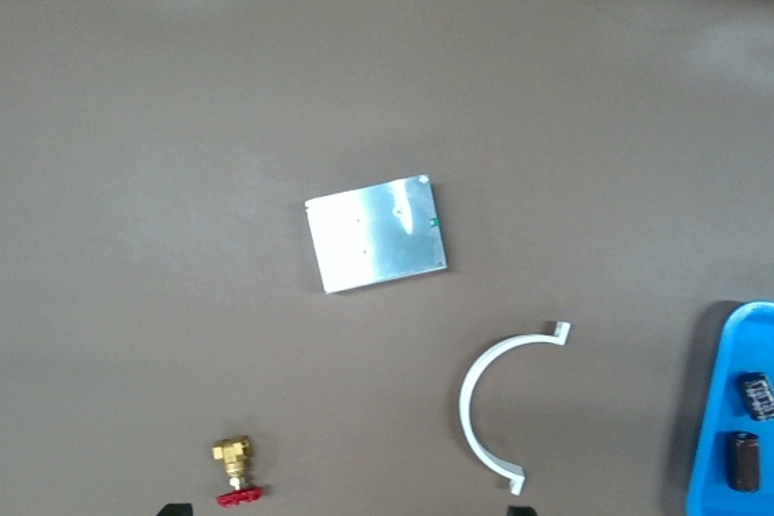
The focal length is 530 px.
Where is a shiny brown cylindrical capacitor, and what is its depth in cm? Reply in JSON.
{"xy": [744, 468], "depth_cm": 57.3}
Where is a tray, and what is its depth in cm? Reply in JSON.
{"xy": [769, 338], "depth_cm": 58.4}
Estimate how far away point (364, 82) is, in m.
0.573
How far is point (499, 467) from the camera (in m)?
0.589
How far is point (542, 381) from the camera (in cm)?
60.0
